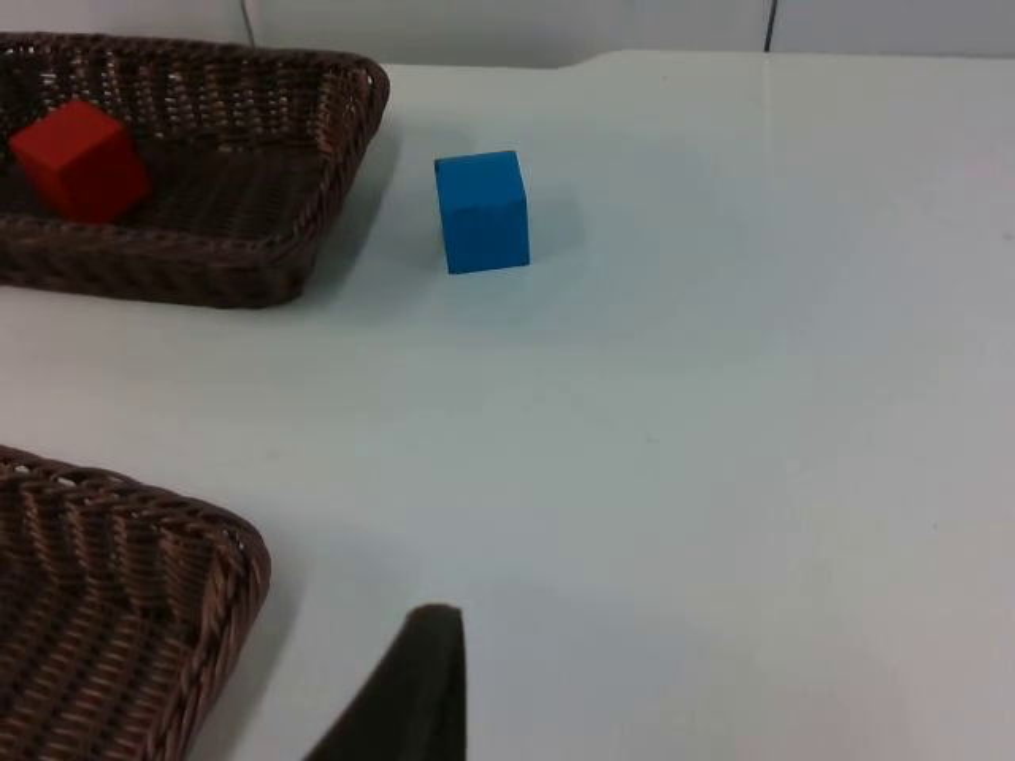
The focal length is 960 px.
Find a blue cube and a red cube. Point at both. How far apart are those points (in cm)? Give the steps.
Blue cube: at (484, 211), depth ≈ 54.9 cm
Red cube: at (78, 159), depth ≈ 56.1 cm
Offset across the image ≈ 23.6 cm
Depth offset = 56.1 - 54.9 = 1.2 cm
Straight-line distance = √(offset across the image² + depth offset²) = √(23.6² + 1.2²) = 23.6 cm
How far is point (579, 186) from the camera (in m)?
0.631
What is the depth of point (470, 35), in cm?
74.4
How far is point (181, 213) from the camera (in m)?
0.606
